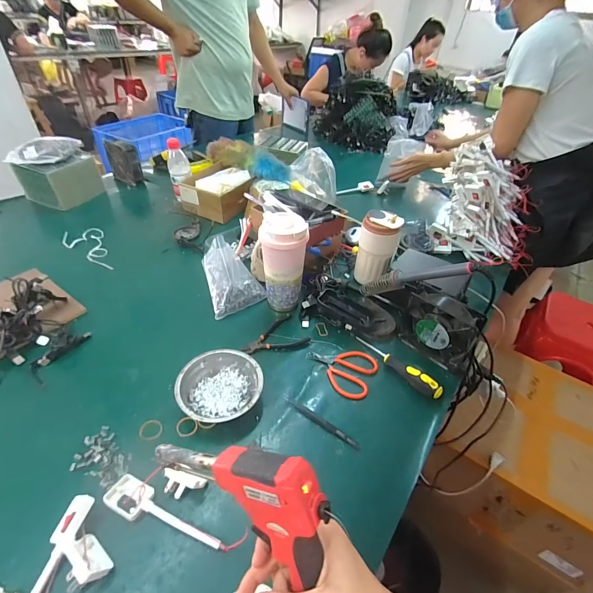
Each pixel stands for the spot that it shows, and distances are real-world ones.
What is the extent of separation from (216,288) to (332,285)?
25.0 cm

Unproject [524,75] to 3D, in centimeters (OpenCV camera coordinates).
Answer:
(53.1, -51.4, 76.6)

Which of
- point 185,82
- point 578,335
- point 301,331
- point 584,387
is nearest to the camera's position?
point 301,331

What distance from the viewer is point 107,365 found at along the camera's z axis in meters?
0.568

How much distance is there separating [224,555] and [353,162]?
1.396 m

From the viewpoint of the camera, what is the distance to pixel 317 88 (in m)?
1.945

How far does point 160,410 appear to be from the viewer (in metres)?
0.506

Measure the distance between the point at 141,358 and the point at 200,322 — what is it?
12.3 centimetres

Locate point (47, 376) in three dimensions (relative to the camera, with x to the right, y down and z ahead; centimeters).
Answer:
(-41.0, 13.1, 54.2)

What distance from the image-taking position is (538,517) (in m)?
0.735

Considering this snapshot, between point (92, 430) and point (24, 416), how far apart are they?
10.6 cm

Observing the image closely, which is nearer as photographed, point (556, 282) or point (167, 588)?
point (167, 588)

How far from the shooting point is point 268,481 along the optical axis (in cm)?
23.9

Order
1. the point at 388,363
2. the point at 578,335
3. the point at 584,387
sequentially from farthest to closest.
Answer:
the point at 578,335
the point at 584,387
the point at 388,363

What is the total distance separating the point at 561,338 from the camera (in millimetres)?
1093

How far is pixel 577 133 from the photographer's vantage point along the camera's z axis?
2.615ft

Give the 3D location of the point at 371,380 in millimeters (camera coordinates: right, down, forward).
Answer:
(127, 141, 555)

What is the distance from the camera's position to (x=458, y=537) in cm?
96.5

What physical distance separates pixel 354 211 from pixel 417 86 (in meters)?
1.502

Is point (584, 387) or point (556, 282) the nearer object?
point (584, 387)

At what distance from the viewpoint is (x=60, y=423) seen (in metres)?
0.482

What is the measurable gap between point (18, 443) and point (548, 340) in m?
1.375

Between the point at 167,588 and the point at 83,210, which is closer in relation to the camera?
the point at 167,588
